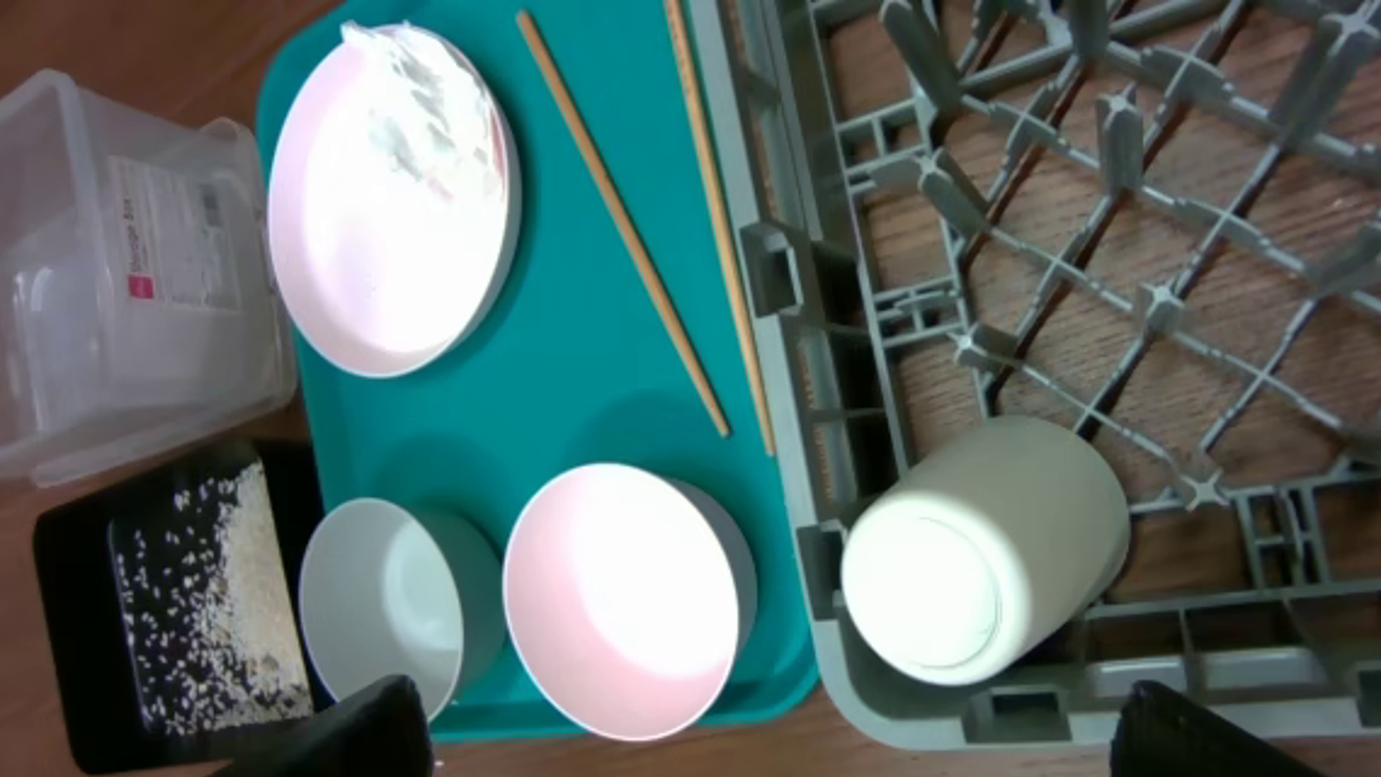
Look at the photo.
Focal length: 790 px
Measure the straight-line distance from the chopstick at pixel x=673, y=324 to the white cup at pixel x=986, y=547. (in mm) Use a full sentence. -> The chopstick at pixel x=673, y=324 and the white cup at pixel x=986, y=547 are 208 mm apart.
40 mm wide hole, the white cup at pixel x=986, y=547 pass or not
True or false? -> false
